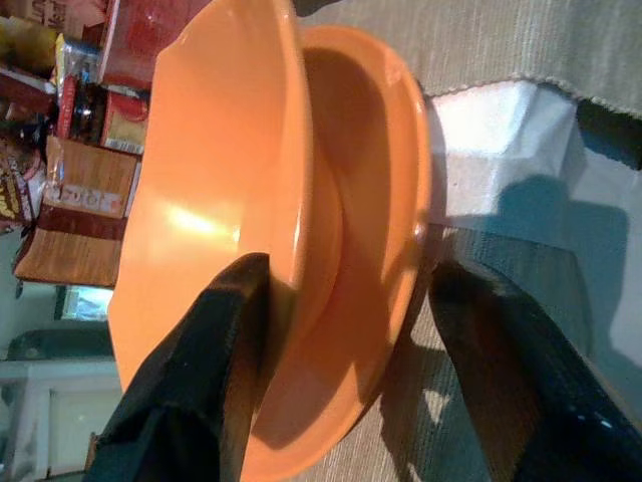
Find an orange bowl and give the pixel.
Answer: (220, 202)
